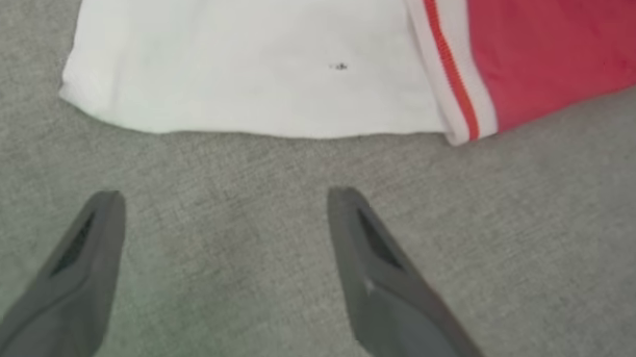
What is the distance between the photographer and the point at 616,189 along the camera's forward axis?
0.187 metres

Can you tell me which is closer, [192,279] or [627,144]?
[192,279]

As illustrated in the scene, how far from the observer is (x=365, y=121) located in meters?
0.173

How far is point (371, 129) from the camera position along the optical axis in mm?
173

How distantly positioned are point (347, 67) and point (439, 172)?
0.149 feet

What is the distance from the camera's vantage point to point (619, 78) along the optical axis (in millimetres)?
196

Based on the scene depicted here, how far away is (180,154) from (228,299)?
47 millimetres

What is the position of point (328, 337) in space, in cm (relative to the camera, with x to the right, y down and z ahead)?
(0.2, 4.5, 15.4)

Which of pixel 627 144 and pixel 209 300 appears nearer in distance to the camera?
pixel 209 300

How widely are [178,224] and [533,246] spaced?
0.111 metres

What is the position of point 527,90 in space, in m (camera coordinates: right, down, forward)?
(0.070, -0.031, 0.185)

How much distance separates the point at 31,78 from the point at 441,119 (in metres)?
0.140

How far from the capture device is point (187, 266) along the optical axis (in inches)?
5.94

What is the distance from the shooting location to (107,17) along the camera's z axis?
16.4cm

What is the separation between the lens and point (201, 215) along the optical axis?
0.156m

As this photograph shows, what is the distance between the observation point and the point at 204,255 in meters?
0.153

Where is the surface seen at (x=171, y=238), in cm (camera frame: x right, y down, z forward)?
(-4.4, 1.8, 15.2)

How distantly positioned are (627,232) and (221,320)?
0.439 feet

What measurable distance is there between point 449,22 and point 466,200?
0.058m

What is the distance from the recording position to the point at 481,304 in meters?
0.167
